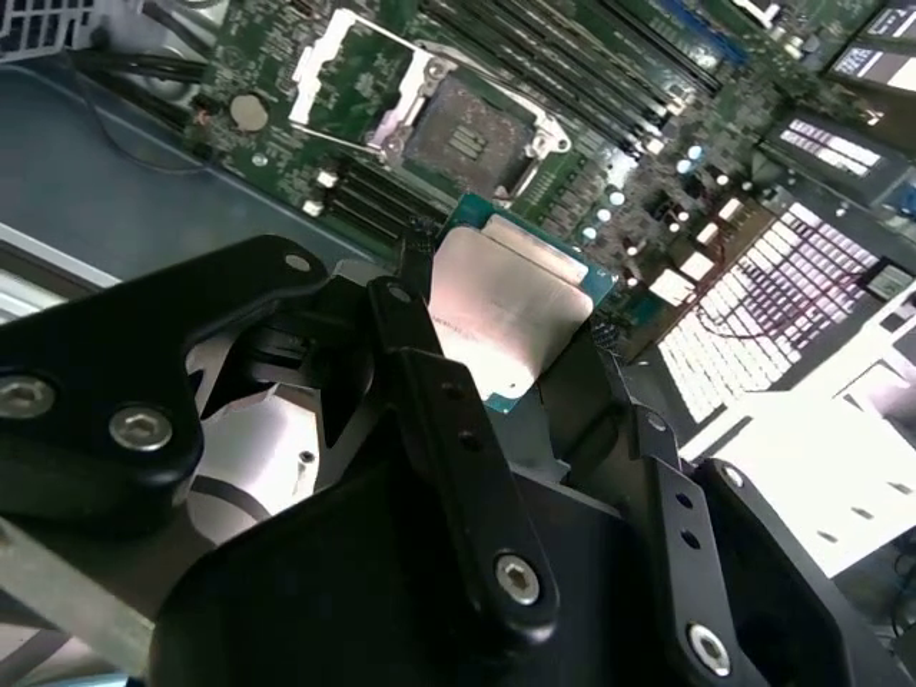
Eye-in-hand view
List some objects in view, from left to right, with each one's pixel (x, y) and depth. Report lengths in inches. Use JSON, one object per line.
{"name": "black RAM slot", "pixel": [362, 216], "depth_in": 13.8}
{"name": "black RAM slot", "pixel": [368, 181], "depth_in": 13.2}
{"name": "black RAM slot", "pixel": [387, 215], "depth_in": 13.8}
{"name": "black RAM slot", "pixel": [402, 213], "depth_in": 13.7}
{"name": "black RAM slot", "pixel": [473, 35], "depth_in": 11.6}
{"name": "black RAM slot", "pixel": [551, 35], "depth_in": 11.7}
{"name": "black RAM slot", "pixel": [577, 89], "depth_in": 12.2}
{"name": "green motherboard", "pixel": [596, 125], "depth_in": 12.5}
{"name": "black RAM slot", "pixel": [604, 55], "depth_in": 11.8}
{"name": "black RAM slot", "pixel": [667, 50], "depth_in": 11.8}

